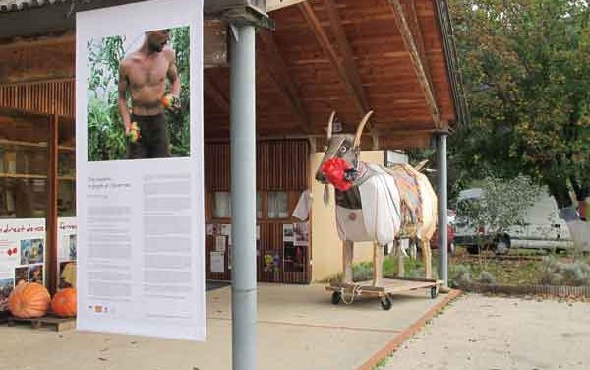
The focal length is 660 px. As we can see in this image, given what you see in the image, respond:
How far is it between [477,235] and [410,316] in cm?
739

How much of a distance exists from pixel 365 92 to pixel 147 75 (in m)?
6.66

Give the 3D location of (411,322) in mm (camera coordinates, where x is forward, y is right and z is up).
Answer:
(8711, 1529, -1800)

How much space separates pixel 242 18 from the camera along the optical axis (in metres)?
4.76

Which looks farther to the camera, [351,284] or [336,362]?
[351,284]

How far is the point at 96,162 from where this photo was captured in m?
4.83

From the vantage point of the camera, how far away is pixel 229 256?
12.9 meters

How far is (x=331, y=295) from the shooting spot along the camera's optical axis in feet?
36.4

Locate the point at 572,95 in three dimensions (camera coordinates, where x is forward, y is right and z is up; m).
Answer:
(17.16, 7.18, 2.30)

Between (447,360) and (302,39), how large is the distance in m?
5.14

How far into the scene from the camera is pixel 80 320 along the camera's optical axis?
4.93m

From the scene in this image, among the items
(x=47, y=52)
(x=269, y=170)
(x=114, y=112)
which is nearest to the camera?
(x=114, y=112)

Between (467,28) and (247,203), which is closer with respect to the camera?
(247,203)

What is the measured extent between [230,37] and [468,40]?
14993 mm

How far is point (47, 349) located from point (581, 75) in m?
14.8

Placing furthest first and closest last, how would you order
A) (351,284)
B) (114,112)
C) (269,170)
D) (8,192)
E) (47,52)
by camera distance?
1. (269,170)
2. (351,284)
3. (8,192)
4. (47,52)
5. (114,112)

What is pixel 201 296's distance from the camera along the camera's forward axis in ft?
14.6

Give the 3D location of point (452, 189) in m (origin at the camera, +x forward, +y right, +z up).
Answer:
(30.03, 7.14, -0.20)

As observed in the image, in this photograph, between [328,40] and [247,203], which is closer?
[247,203]

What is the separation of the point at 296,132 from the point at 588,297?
5.83 m

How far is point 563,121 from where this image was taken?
16.8 m

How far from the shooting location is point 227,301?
1047 cm

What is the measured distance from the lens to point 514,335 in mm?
8203
